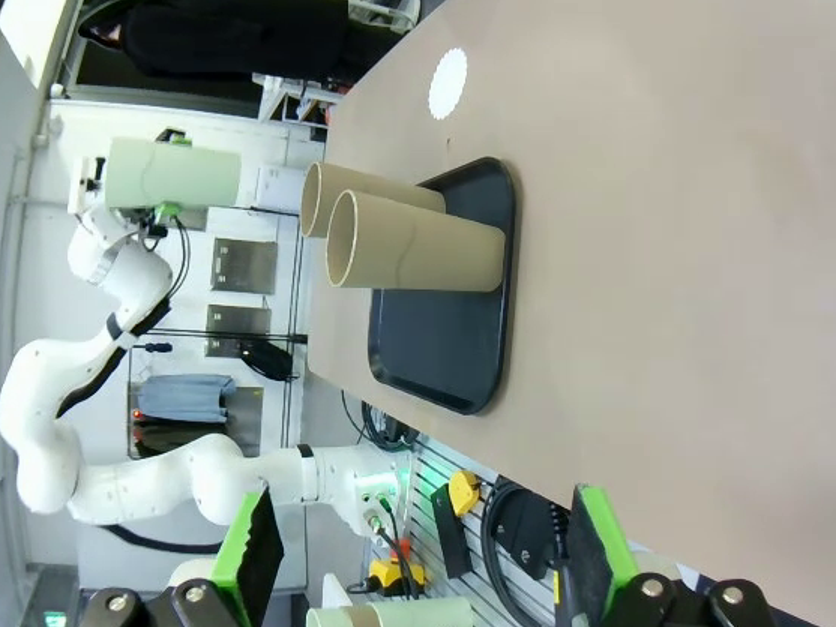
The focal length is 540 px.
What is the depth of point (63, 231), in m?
3.638
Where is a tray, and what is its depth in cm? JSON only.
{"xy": [437, 342], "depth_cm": 63.3}
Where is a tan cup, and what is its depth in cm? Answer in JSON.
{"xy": [384, 245], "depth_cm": 44.4}
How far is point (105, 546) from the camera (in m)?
3.864
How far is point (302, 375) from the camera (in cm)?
447.5
